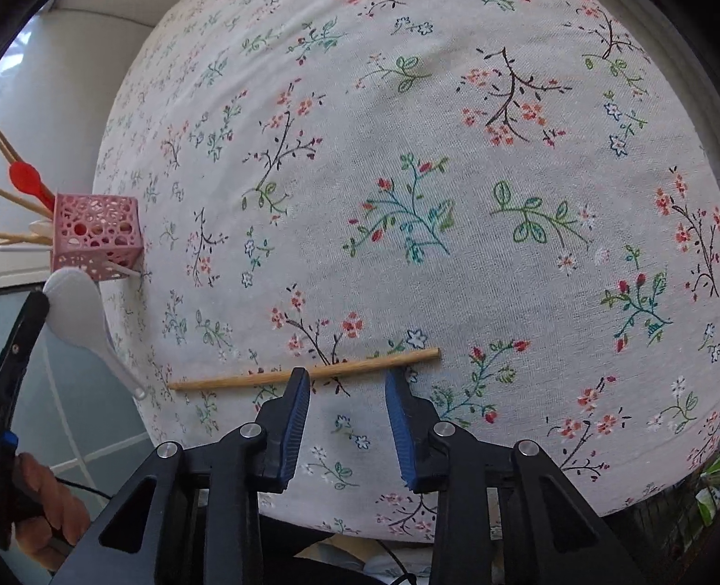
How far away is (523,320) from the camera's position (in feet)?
0.323

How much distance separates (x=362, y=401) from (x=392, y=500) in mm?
68

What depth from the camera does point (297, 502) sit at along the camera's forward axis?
0.163m

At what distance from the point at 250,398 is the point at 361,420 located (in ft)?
0.266

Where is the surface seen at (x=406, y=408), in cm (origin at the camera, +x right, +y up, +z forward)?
(1.6, -3.9, 9.1)

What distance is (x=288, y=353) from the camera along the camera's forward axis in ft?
0.490

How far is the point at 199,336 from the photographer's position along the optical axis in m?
0.186

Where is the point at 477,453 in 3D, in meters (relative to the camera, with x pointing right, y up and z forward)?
(0.033, -0.044, 0.065)

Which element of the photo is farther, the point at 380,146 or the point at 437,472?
the point at 380,146

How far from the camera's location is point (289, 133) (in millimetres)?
135

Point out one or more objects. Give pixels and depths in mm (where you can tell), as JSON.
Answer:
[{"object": "chopstick", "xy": [334, 369], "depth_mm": 135}, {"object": "white spoon", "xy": [82, 315]}]

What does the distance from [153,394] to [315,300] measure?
0.865 feet

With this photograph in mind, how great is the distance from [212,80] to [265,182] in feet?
0.444

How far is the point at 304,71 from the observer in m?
0.127

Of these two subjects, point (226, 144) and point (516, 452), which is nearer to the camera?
point (516, 452)

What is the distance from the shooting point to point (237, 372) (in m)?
0.171

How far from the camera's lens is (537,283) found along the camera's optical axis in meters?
0.095

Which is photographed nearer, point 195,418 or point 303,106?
point 303,106
